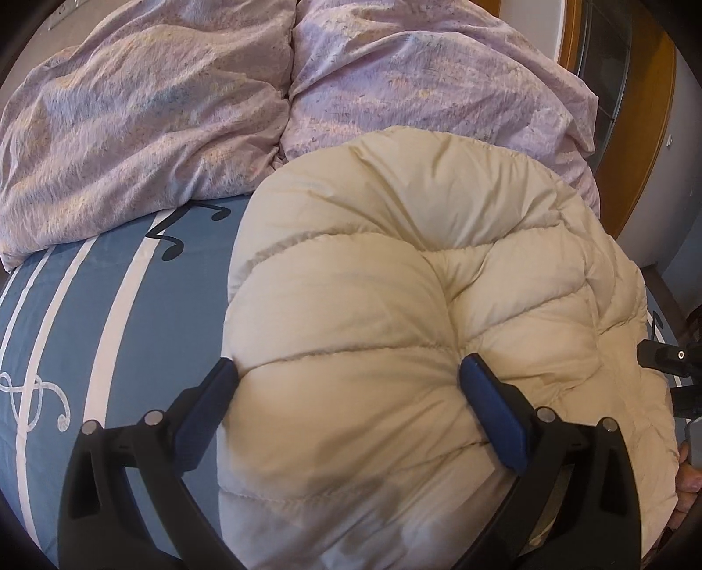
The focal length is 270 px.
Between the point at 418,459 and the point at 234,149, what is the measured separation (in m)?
0.314

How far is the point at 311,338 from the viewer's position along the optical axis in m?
0.090

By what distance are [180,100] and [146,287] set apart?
0.689 feet

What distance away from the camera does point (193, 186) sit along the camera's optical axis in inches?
10.24

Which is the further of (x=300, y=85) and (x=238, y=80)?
(x=300, y=85)

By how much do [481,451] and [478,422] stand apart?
13 mm

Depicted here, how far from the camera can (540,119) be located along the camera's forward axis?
0.236 m

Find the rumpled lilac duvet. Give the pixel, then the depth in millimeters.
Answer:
(176, 114), 217 millimeters

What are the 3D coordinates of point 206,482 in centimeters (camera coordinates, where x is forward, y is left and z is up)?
(10.4, 7.9, -10.9)

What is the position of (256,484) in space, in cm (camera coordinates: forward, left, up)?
(6.5, 2.9, -6.3)

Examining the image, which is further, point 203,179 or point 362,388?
point 203,179

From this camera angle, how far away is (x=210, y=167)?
0.816ft

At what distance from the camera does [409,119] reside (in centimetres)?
25.4

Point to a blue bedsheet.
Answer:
[114, 316]

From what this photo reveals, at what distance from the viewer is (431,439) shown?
3.03 inches

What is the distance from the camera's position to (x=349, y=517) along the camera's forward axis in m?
0.062

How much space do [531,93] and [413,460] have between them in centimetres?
39.7

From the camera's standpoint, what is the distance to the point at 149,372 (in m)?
0.145

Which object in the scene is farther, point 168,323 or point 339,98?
point 339,98
